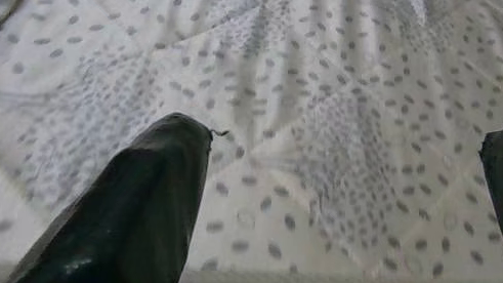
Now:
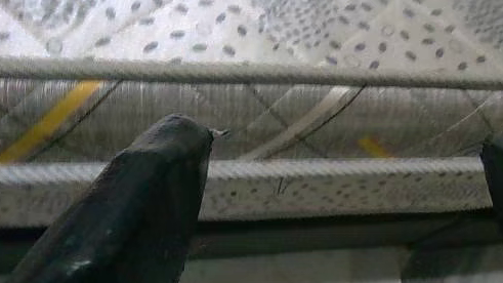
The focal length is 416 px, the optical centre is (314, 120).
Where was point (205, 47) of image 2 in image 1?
[246, 246]
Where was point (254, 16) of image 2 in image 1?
[304, 202]
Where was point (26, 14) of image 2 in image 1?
[37, 194]
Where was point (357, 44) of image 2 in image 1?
[417, 241]
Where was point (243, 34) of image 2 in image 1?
[291, 227]
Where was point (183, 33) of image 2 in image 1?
[222, 224]
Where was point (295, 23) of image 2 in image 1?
[350, 212]
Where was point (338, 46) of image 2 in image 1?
[397, 244]
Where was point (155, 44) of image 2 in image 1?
hidden
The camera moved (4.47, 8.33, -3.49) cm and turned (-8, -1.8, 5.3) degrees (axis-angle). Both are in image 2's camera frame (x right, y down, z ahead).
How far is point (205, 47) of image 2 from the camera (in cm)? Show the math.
Match in image 1: (246, 246)
Lens distortion: small
Corrected for the turn = (246, 246) rotated by (8, 1.8, -5.3) degrees = (270, 189)
Disparity in y = 189 - 47 = 142 px
Pixels from centre = 189 - 120 = 69 px
Depth = (focal length * move down - pixels from centre * move ahead) / disparity = (416 * 8.33 - 69 * (-3.49)) / 142 = (3465.28 - (-240.81)) / 142 = 3706.09 / 142 = 26.1 cm
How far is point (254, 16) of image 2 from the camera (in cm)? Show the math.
Match in image 1: (304, 202)
Lens distortion: small
Corrected for the turn = (304, 202) rotated by (8, 1.8, -5.3) degrees = (322, 143)
Disparity in y = 143 - 16 = 127 px
Pixels from centre = 143 - 120 = 23 px
Depth = (focal length * move down - pixels from centre * move ahead) / disparity = (416 * 8.33 - 23 * (-3.49)) / 127 = (3465.28 - (-80.27)) / 127 = 3545.55 / 127 = 27.9 cm
